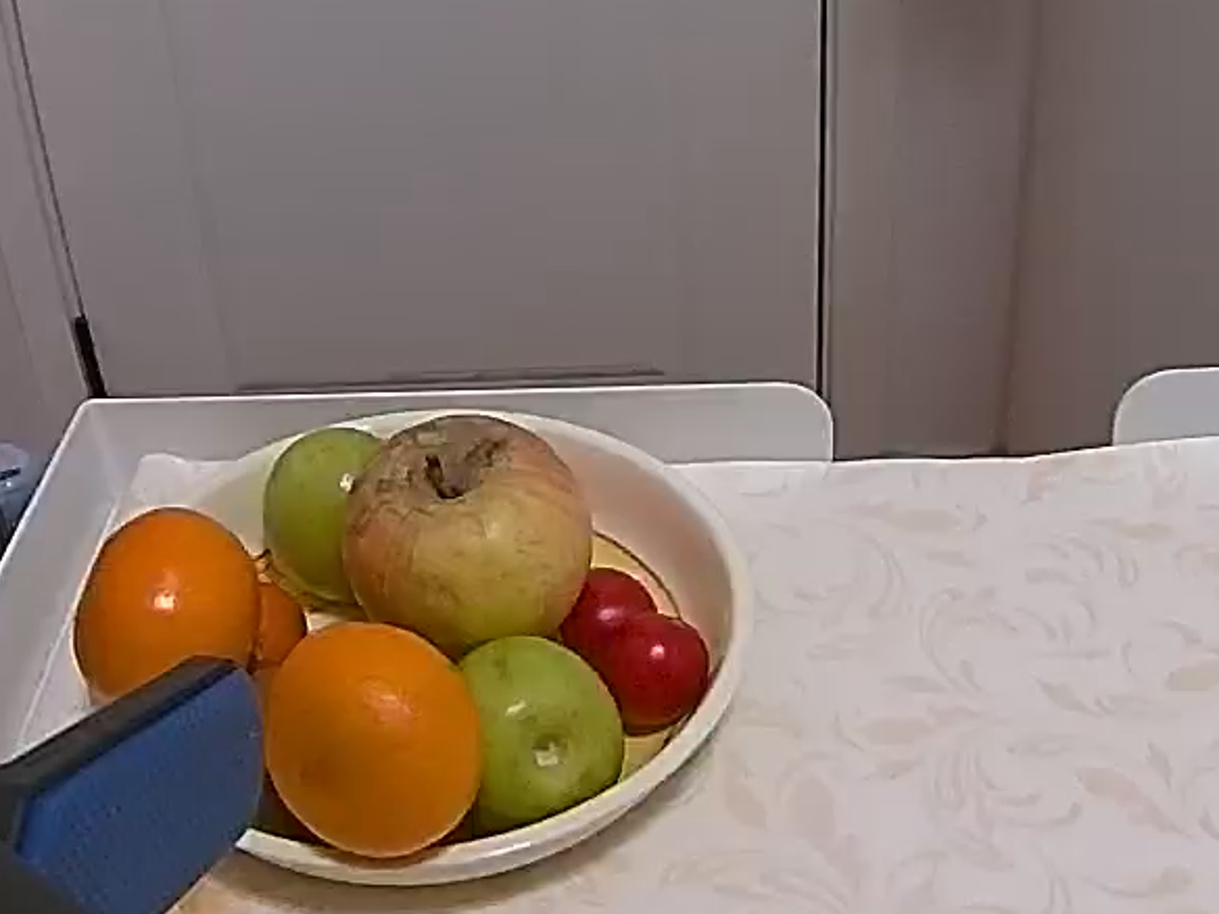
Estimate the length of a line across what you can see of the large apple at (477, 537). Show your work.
Physical span ≈ 7.0 cm
Endpoints: (356, 482), (582, 585)
Apparent span = √((582 - 356)² + (585 - 482)²) = 248 px
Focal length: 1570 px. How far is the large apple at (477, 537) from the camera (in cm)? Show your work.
Distance from the camera = focal length · physical span / apparent span = 1570 · 7.0 / 248 = 44.3 cm
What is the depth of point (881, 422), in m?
1.645
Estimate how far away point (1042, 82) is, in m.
1.398
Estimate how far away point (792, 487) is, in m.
0.555
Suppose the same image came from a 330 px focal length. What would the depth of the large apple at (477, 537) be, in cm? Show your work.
Distance from the camera = focal length · physical span / apparent span = 330 · 7.0 / 248 = 9.3 cm
